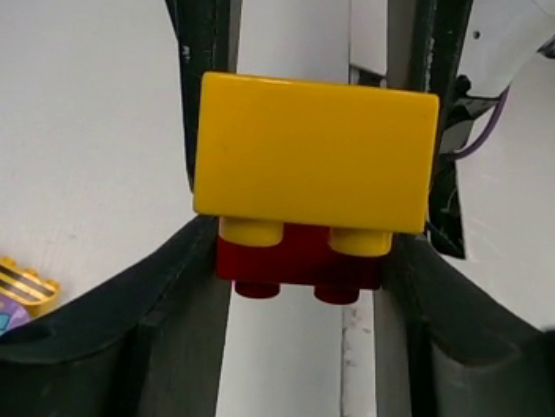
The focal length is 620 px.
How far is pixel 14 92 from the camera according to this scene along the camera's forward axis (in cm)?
50.3

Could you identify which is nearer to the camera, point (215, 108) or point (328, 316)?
point (215, 108)

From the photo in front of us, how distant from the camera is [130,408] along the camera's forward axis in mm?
75

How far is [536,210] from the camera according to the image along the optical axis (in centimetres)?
65.9

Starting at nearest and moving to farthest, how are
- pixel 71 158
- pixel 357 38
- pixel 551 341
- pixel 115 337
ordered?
pixel 551 341 → pixel 115 337 → pixel 71 158 → pixel 357 38

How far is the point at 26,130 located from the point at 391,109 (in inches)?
18.35

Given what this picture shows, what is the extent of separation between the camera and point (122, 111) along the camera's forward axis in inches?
20.91

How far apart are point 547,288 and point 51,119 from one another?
49.1cm

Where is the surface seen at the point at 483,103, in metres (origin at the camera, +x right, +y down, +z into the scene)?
(0.170, -0.086, 0.493)

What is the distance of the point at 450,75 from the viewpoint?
0.349 feet

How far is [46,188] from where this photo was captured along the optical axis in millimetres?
476

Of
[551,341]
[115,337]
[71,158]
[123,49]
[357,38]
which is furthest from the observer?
[357,38]

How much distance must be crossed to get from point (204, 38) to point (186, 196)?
1.369 feet

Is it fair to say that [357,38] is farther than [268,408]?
Yes

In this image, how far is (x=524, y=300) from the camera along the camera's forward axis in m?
0.593

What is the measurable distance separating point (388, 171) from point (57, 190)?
0.438 m

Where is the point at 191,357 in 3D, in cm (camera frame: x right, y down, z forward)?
(-1.4, 2.4, 10.6)

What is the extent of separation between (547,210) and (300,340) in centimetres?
34.4

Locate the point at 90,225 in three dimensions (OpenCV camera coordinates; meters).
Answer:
(-0.140, 0.011, 0.476)

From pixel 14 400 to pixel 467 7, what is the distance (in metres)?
0.089

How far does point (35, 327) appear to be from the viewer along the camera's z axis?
8.2 centimetres

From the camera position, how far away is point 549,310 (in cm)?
59.9

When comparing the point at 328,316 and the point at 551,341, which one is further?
the point at 328,316
